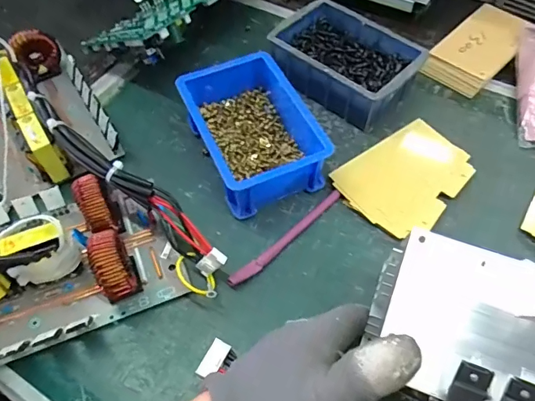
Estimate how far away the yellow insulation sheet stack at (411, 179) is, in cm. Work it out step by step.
Opposite edges: (436, 130), (367, 219)
True size ≈ 10.4 cm
Size in pixels = √((436 - 367)² + (219 - 130)²) = 113 px
Focal length ≈ 450 px
Distance from the camera = focal length × true size / size in pixels = 450 × 10.4 / 113 = 41.4 cm
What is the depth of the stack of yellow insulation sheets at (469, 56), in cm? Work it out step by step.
Opposite edges: (441, 84), (511, 14)
True size ≈ 10.9 cm
Size in pixels = √((511 - 441)² + (84 - 14)²) = 99 px
Distance from the camera = focal length × true size / size in pixels = 450 × 10.9 / 99 = 49.5 cm
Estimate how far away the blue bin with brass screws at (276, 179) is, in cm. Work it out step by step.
Opposite edges: (227, 61), (291, 194)
True size ≈ 13.9 cm
Size in pixels = √((291 - 227)² + (194 - 61)²) = 148 px
Distance from the camera = focal length × true size / size in pixels = 450 × 13.9 / 148 = 42.3 cm
